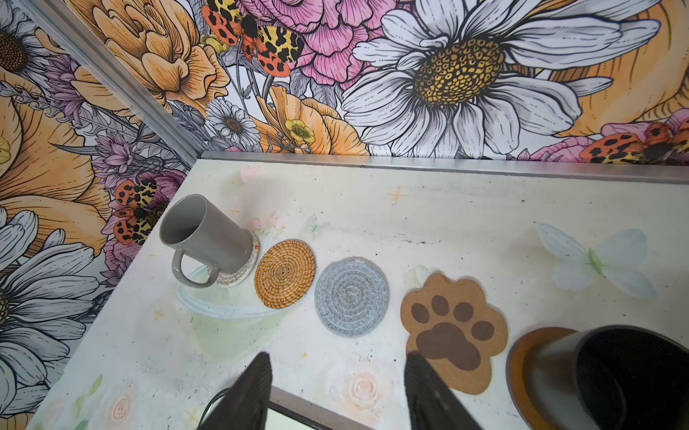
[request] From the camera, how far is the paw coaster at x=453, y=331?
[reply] 28.9 cm
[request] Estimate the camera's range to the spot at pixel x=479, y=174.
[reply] 38.1 cm
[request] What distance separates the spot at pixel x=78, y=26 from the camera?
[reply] 43.2 cm
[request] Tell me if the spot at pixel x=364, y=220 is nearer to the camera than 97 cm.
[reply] Yes
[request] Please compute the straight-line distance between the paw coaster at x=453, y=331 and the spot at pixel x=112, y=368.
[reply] 55.4 cm
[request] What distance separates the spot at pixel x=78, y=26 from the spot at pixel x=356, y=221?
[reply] 59.2 cm
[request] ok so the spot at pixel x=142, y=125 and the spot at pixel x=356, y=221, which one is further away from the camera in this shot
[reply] The spot at pixel x=142, y=125
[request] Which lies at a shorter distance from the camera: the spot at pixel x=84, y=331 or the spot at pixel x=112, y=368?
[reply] The spot at pixel x=112, y=368
